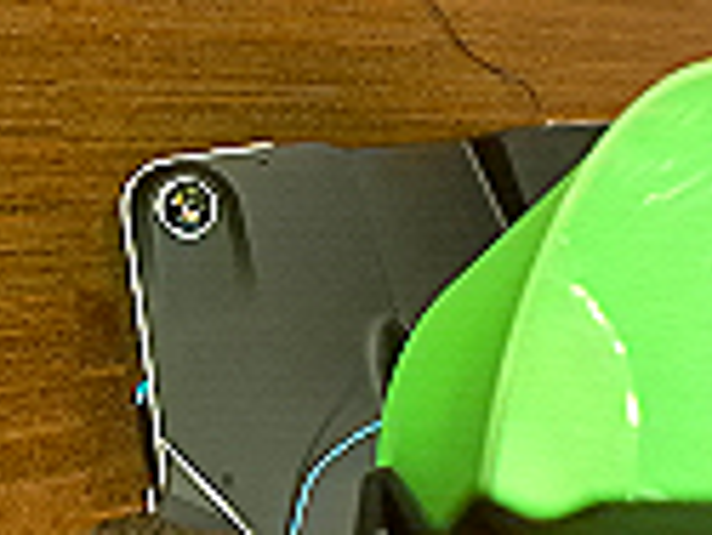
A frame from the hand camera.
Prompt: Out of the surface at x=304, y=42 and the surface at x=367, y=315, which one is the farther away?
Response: It's the surface at x=304, y=42.

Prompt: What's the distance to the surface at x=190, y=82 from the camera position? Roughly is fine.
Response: The depth is 0.78 metres.

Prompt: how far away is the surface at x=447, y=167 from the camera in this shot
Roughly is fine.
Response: Approximately 0.61 metres.

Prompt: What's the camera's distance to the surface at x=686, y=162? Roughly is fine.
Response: Roughly 0.17 metres from the viewpoint.

